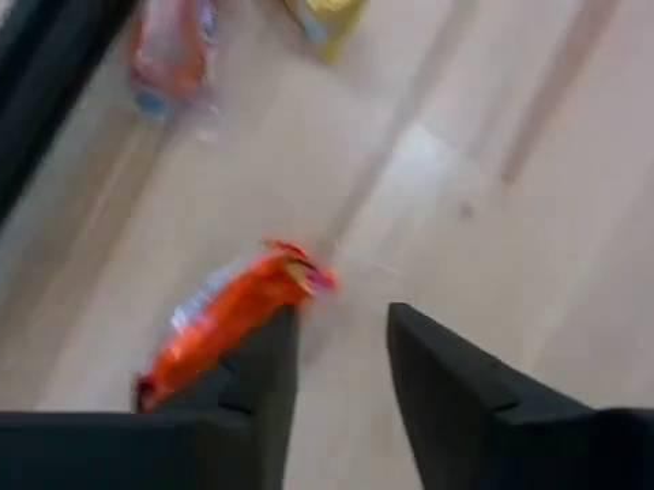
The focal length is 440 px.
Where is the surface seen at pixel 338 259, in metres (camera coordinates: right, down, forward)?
(0.004, 0.005, 0.151)

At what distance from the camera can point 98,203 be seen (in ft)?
0.448

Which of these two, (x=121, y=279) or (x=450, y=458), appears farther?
(x=121, y=279)

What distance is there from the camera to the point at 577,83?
0.162m

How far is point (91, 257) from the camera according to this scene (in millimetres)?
137

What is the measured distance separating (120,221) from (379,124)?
9.1 cm

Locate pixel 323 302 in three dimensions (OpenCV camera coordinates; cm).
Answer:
(-0.1, 2.0, 15.1)

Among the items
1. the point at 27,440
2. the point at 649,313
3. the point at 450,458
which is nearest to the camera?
the point at 27,440

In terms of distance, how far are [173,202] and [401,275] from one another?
0.080 metres

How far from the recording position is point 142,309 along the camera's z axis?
14.1 cm

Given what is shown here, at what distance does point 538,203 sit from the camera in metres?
0.162

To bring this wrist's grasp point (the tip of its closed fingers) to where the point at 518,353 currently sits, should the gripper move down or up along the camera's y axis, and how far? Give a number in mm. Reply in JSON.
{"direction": "down", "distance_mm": 20}

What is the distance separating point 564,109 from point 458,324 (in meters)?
0.087

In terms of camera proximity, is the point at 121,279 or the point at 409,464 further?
the point at 409,464

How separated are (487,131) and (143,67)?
116 millimetres

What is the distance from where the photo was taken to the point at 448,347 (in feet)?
0.264

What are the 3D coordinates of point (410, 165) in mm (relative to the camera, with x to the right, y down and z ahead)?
(29, -27, 154)

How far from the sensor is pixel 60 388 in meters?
0.137

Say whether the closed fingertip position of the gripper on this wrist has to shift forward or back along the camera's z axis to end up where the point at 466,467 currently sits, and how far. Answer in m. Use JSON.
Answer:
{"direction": "back", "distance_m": 0.043}

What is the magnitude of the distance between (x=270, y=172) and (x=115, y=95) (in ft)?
0.176

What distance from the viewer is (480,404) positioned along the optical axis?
62 mm

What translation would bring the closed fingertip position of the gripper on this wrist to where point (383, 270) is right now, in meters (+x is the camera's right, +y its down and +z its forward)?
(0.014, -0.011, 0.044)

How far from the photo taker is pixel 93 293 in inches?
5.42

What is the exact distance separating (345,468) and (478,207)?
0.341 ft

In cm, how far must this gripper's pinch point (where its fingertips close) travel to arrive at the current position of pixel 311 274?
4.2

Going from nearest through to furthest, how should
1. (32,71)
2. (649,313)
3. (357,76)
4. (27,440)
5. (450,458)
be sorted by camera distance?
1. (27,440)
2. (450,458)
3. (32,71)
4. (357,76)
5. (649,313)
